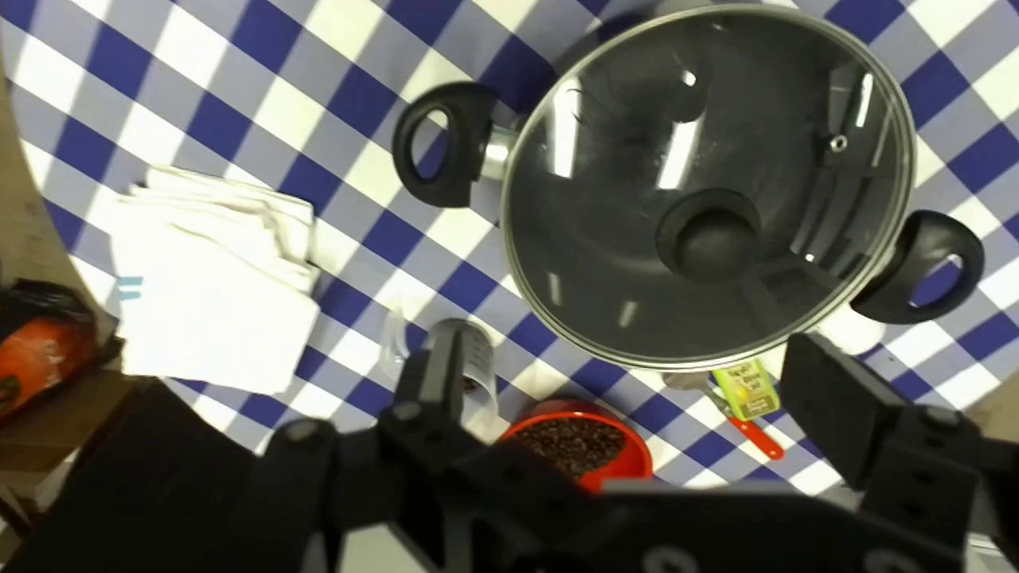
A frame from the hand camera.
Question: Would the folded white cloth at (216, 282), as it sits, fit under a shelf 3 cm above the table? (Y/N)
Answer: N

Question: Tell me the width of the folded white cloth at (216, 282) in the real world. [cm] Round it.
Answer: I'd put it at 17 cm.

